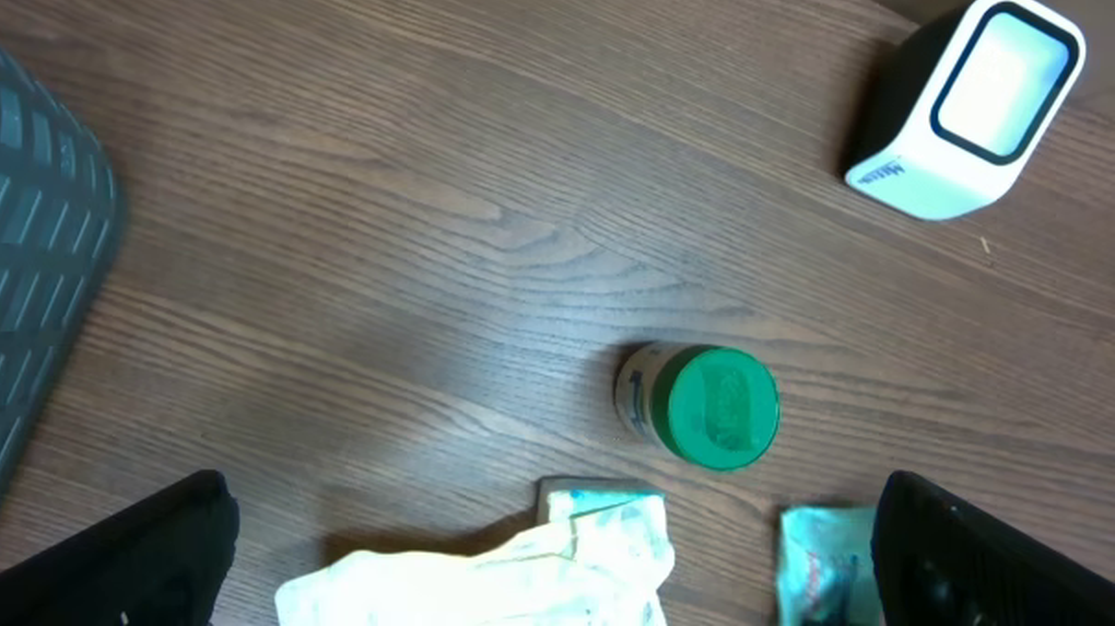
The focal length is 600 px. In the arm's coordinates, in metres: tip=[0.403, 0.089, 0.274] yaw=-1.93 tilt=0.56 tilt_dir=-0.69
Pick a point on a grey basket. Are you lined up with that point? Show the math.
Grey basket: pixel (28, 192)
Spot straight below the gripper: (431, 382)
Gap right in the image: about -0.159 m
Gap up in the image: about 0.079 m
Image right, in the arm's axes = (cos(yaw), sin(yaw)) = (cos(-1.93), sin(-1.93)) = (-0.352, -0.936)
Image up, in the arm's axes = (-sin(yaw), cos(yaw)) = (0.936, -0.352)
Move = gap right * image right + gap up * image up = -0.159 * (-0.352, -0.936) + 0.079 * (0.936, -0.352) = (0.130, 0.121) m
Target = tip + move = (0.403, 0.089) + (0.130, 0.121) = (0.533, 0.210) m
Distance to move = sqrt(0.130^2 + 0.121^2) = 0.178 m
Lined up (within 0.02 m)? 0.178 >= 0.02, so no
